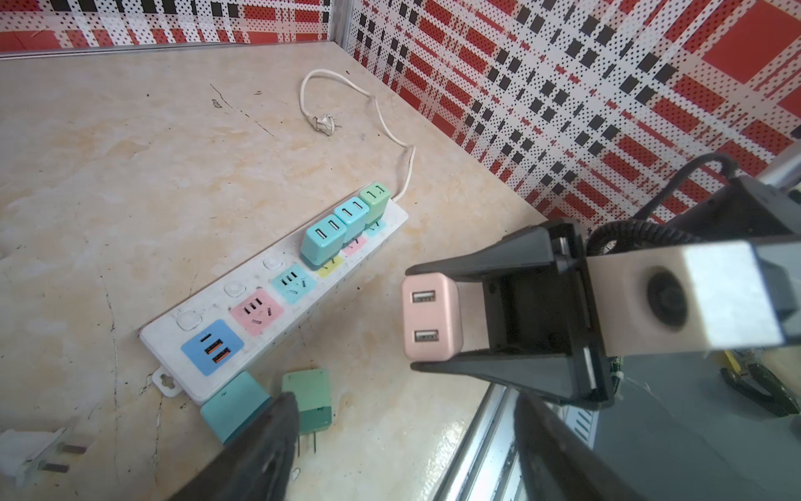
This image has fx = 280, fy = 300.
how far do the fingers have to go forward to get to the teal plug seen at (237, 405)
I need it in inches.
Close to 3.3 inches.
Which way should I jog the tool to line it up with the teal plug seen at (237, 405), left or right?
left
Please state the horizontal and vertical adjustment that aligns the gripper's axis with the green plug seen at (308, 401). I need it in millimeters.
It's 82 millimeters to the left and 131 millimeters down.
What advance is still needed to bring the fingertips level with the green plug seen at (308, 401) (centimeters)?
Close to 9.7 centimeters.
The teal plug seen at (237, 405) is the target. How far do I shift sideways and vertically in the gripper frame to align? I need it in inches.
The alignment correction needed for the teal plug seen at (237, 405) in the gripper frame is 5.3 inches to the left and 4.7 inches down.
